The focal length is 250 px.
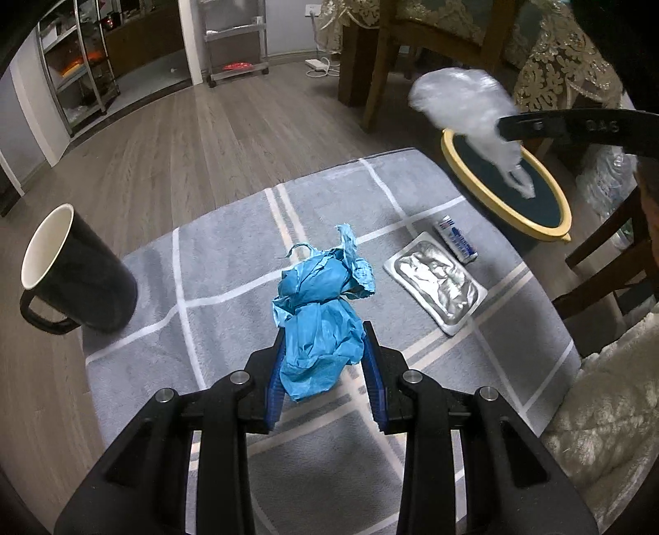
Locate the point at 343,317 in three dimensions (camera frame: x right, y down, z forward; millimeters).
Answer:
(7, 19, 101)

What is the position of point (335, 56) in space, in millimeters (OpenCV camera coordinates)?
(56, -1348, 1181)

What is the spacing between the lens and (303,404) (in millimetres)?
178

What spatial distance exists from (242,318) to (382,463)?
171mm

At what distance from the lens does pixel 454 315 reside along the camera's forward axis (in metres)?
0.214

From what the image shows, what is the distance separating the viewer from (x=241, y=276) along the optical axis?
0.747ft

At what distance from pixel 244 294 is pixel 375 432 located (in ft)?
0.535

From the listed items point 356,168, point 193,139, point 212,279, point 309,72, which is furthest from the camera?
point 309,72

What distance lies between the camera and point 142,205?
0.573m

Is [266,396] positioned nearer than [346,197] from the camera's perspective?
Yes

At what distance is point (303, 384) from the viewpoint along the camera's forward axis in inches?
3.37

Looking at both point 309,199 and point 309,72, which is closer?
point 309,199

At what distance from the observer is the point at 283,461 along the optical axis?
153 mm

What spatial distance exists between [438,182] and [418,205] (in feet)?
0.204

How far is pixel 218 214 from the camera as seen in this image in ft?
0.846

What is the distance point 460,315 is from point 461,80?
20.3cm

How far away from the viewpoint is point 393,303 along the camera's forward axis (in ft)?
0.730

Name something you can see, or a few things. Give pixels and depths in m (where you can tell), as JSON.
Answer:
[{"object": "blue paper wad", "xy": [319, 312], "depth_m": 0.102}, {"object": "silver foil pouch", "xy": [436, 283], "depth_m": 0.227}, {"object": "small white-blue packet", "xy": [457, 238], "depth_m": 0.252}, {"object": "rug", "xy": [231, 263], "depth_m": 0.232}, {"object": "black mug", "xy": [78, 280]}, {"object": "bin", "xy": [506, 214], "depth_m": 0.248}]
